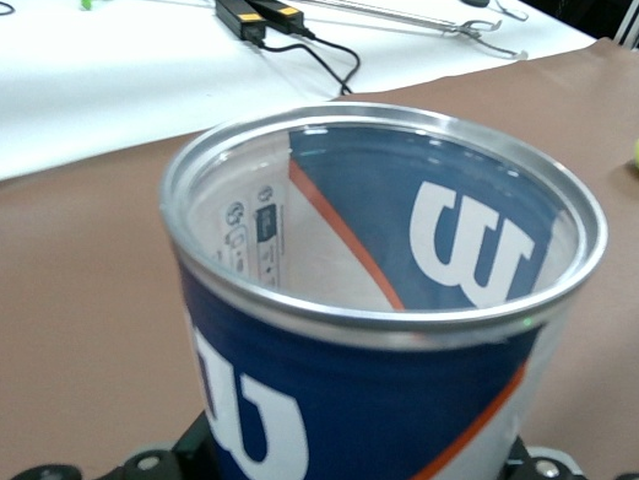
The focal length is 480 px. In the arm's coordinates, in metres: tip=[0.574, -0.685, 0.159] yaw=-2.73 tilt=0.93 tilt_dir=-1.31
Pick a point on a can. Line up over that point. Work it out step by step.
Can: pixel (386, 259)
Where the gripper would land: below the picture
Gap right in the picture ≈ 0.003 m
Gap up in the picture ≈ 0.044 m
Picture right, in the arm's axes = (cos(yaw), sin(yaw)) = (cos(-2.73), sin(-2.73)) = (-0.916, -0.400)
Picture up, in the arm's axes = (-sin(yaw), cos(yaw)) = (0.400, -0.916)
Move = gap right × picture right + gap up × picture up = 0.003 × (-0.916, -0.400) + 0.044 × (0.400, -0.916) = (0.015, -0.042) m
Target = tip + move = (0.574, -0.685) + (0.015, -0.042) = (0.589, -0.727) m
Length of the move = √(0.015² + (-0.042)²) = 0.045 m
Lined up before the move (within 0.02 m)? 0.045 ≥ 0.02, so no
